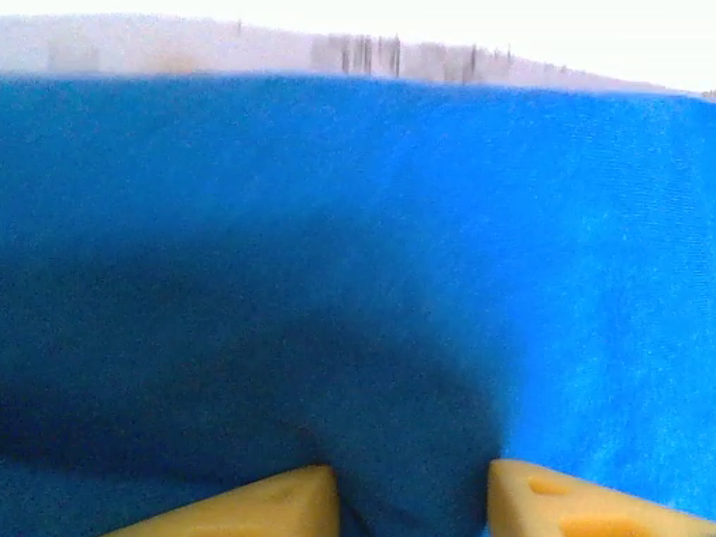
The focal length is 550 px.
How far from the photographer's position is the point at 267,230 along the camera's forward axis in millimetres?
96

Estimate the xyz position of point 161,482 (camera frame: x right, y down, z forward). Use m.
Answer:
(-0.032, 0.035, 0.091)

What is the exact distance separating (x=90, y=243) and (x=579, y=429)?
9.8 cm

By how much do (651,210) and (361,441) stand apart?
0.273ft

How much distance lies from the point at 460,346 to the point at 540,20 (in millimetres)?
68

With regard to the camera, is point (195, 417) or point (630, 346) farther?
point (630, 346)

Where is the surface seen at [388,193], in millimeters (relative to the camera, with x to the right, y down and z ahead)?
(6, -14, 102)

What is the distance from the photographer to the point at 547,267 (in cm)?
11.1

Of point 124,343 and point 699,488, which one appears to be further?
point 699,488

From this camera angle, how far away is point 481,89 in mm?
108

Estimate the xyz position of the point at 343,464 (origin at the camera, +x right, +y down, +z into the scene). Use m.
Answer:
(-0.002, 0.034, 0.095)

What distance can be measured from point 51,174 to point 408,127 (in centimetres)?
6.0

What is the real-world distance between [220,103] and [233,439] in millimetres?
56

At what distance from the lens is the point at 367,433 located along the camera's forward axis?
0.314 feet

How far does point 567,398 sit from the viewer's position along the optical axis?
110 mm

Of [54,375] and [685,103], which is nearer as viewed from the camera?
[54,375]

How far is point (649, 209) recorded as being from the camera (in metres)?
0.120

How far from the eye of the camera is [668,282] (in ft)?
0.394

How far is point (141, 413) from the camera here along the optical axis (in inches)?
3.52

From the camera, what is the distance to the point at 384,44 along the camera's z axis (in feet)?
0.324
